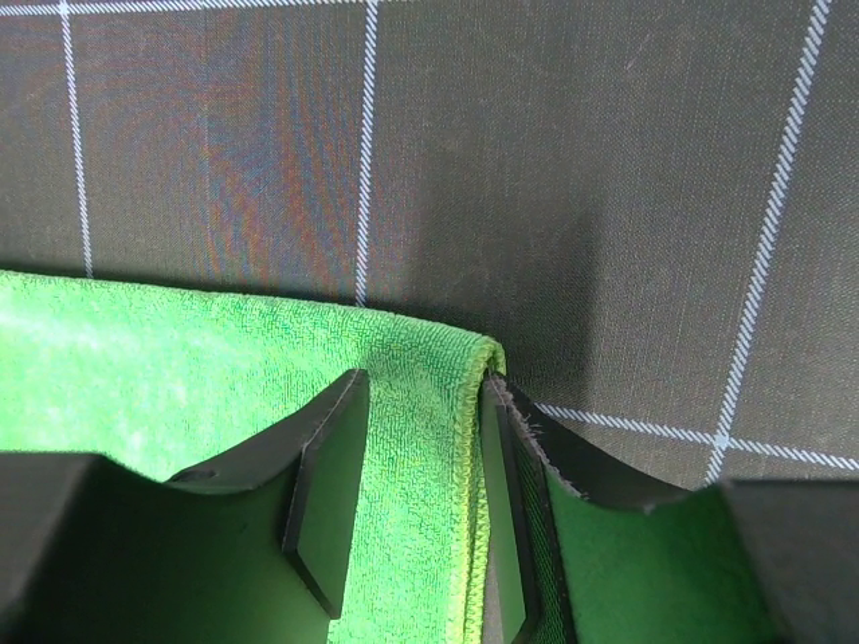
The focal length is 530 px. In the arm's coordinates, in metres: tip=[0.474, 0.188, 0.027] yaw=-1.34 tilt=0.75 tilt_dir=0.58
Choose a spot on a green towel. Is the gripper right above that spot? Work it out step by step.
Green towel: pixel (150, 376)
Where the gripper would land: (423, 383)
Error right in the picture ≈ -0.104 m
Error up in the picture ≈ -0.009 m
Picture right, in the arm's axes = (cos(yaw), sin(yaw)) = (cos(-1.34), sin(-1.34)) = (0.229, -0.973)
Picture up, in the arm's axes = (-sin(yaw), cos(yaw)) = (0.973, 0.229)
Move = error right × picture right + error up × picture up = -0.104 × (0.229, -0.973) + (-0.009) × (0.973, 0.229) = (-0.033, 0.099) m
Goal = tip + move = (0.474, 0.188) + (-0.033, 0.099) = (0.441, 0.287) m
Distance to move = √((-0.033)² + 0.099²) = 0.104 m
Lined up (within 0.02 m)? 0.104 ≥ 0.02, so no
